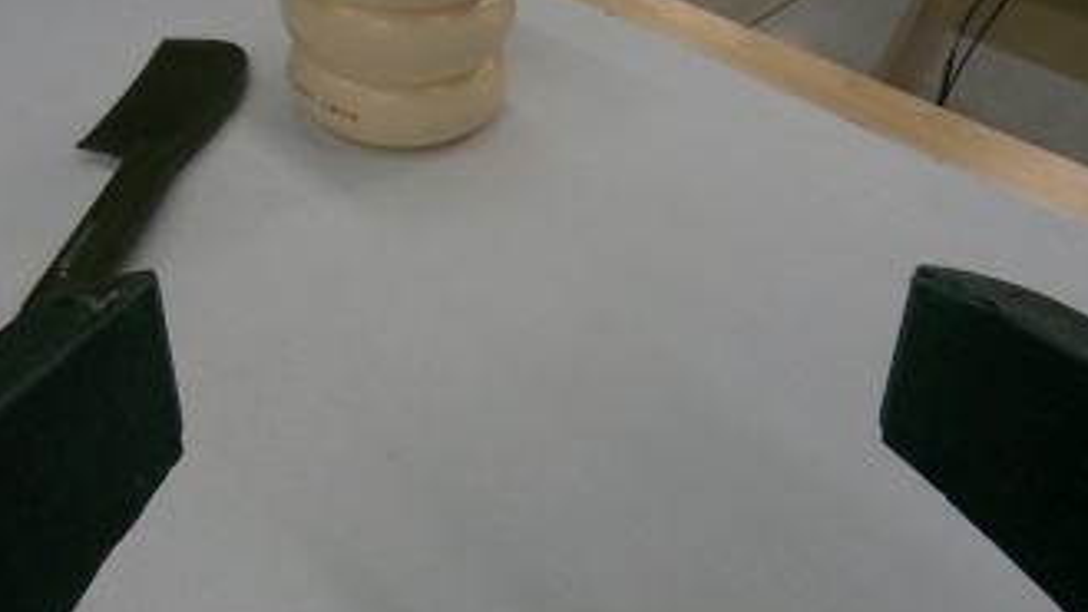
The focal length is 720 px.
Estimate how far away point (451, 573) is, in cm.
19.8
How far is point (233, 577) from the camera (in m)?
0.19
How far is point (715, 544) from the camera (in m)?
0.21
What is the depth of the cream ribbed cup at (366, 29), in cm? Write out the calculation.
Actual span ~ 9.0 cm
Edge pixels: (289, 29), (507, 29)
Span in pixels = 507 - 289 = 218 px
Distance from the camera = focal length * actual span / span in pixels = 720 * 9.0 / 218 = 29.7 cm
